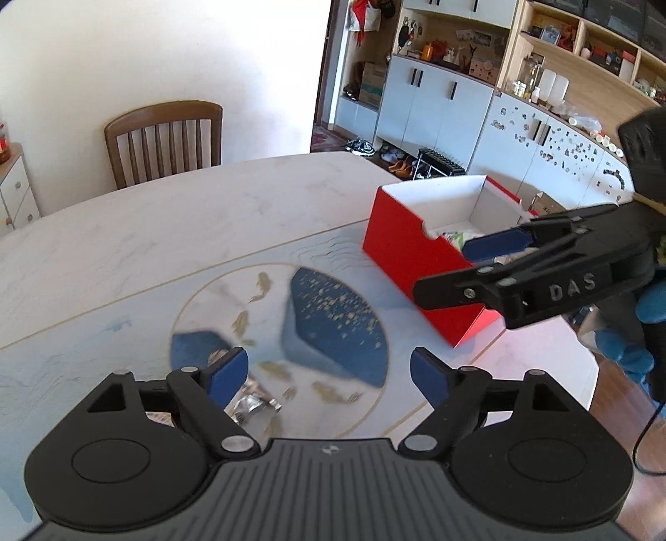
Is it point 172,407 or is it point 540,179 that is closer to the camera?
point 172,407

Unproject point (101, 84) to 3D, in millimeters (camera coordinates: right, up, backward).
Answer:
(-799, 673, -709)

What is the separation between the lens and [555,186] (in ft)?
4.891

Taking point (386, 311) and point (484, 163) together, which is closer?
point (386, 311)

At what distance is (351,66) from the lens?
2615 mm

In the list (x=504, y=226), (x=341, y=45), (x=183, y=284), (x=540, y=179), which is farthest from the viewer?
(x=341, y=45)

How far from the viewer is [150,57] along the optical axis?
75.7 centimetres

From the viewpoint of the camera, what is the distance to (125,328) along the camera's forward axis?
30.8 centimetres

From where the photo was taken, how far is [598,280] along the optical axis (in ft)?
0.302

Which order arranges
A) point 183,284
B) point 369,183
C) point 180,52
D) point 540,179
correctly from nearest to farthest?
point 183,284 < point 369,183 < point 180,52 < point 540,179

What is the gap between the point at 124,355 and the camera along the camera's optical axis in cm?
28.4

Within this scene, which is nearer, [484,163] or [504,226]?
[504,226]

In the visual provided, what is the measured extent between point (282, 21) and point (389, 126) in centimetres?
173.9

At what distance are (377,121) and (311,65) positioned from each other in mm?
1596

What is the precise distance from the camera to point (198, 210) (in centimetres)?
48.9

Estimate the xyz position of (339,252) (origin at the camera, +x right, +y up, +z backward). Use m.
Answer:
(0.013, 0.035, -0.460)

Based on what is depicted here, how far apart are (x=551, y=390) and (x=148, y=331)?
367 millimetres

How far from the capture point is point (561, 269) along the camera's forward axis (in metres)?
0.102

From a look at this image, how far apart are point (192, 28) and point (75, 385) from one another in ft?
3.802

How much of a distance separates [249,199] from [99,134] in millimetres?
858

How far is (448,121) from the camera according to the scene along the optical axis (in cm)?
198.2

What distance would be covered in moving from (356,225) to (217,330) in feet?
0.959

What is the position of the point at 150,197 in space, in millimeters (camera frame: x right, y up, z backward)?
(-336, 147, -501)
